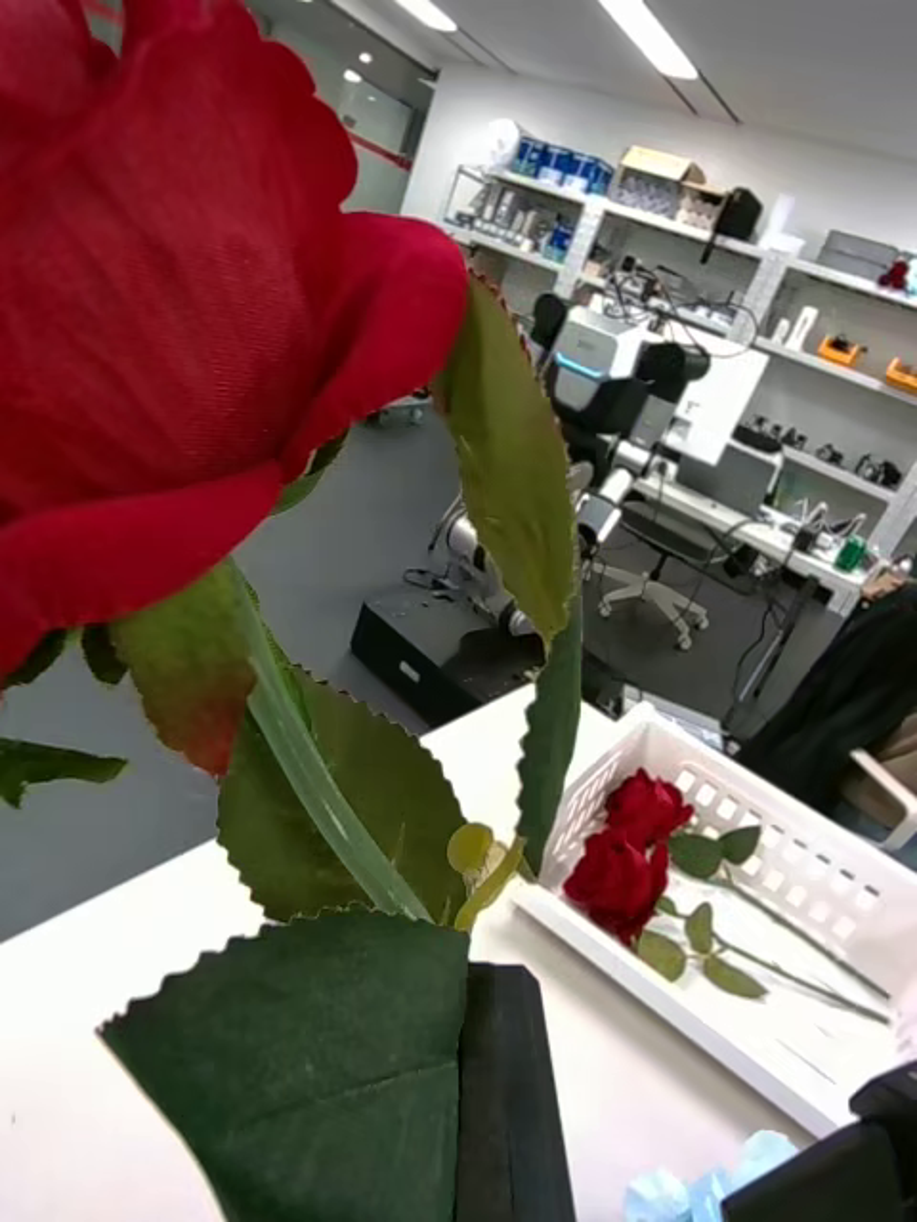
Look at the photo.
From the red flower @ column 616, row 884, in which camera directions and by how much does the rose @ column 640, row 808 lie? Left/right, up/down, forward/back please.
right: 3.3 cm / up: 5.0 cm / forward: 5.2 cm

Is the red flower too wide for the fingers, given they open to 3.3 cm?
yes

